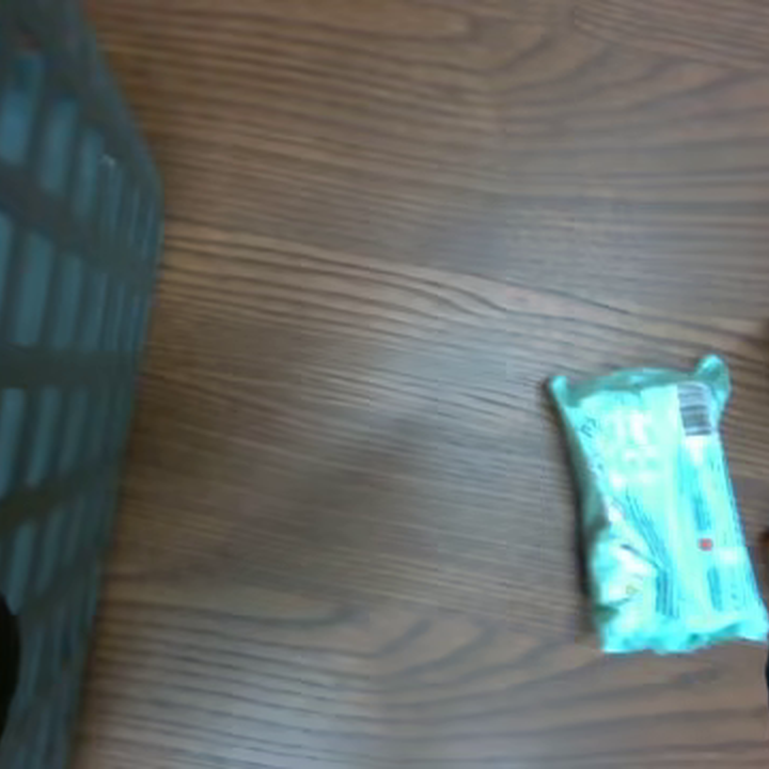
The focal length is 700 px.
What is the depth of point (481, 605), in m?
0.33
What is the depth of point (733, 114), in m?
0.33
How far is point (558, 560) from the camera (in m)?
0.33
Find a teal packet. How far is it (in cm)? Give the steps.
Location: (671, 569)
Opposite edges: (637, 370), (684, 650)
Apparent size = √((684 − 637)² + (650 − 370)²) = 284 px
Physical size ≈ 12.5 cm
Distance from the camera = focal length × physical size / apparent size = 700 × 12.5 / 284 = 30.8 cm
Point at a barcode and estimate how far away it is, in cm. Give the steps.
Location: (695, 409)
Opposite edges: (691, 382), (697, 435)
Apparent size = √((697 − 691)² + (435 − 382)²) = 53 px
Physical size ≈ 2.4 cm
Distance from the camera = focal length × physical size / apparent size = 700 × 2.4 / 53 = 31.7 cm
